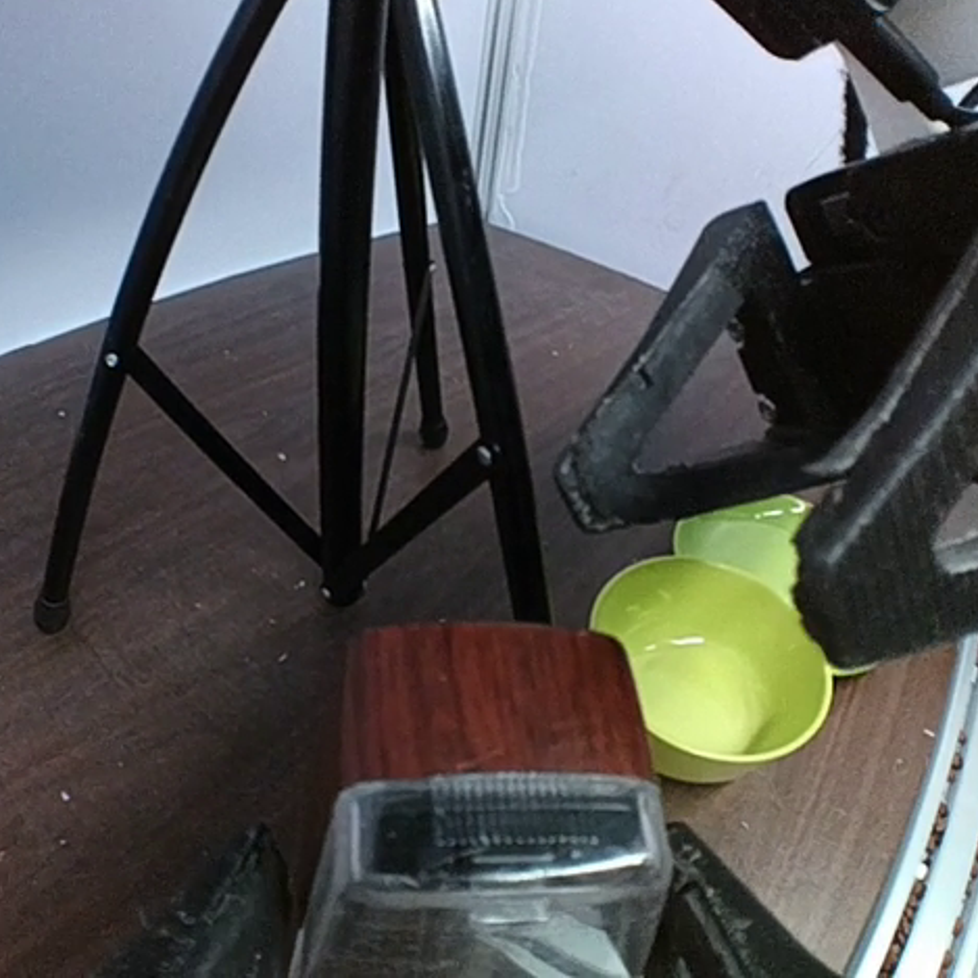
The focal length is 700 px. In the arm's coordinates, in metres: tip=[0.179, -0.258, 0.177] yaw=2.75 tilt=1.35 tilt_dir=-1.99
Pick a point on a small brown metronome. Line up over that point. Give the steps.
Small brown metronome: at (491, 701)
Where the gripper would land: (463, 863)
Offset right in the image ≈ 0.000 m
Offset up in the image ≈ 0.007 m
Image right, in the arm's axes = (cos(yaw), sin(yaw)) = (cos(2.75), sin(2.75)) = (-0.924, 0.382)
Image up, in the arm's axes = (-sin(yaw), cos(yaw)) = (-0.382, -0.924)
Move = offset right · image right + offset up · image up = 0.000 · (-0.924, 0.382) + 0.007 · (-0.382, -0.924) = (-0.003, -0.006) m
New position = tip + move = (0.179, -0.258) + (-0.003, -0.006) = (0.176, -0.264) m
Distance to move = √((-0.003)² + (-0.006)²) = 0.007 m
Lined up already (within 0.02 m)? 0.007 < 0.02, so yes
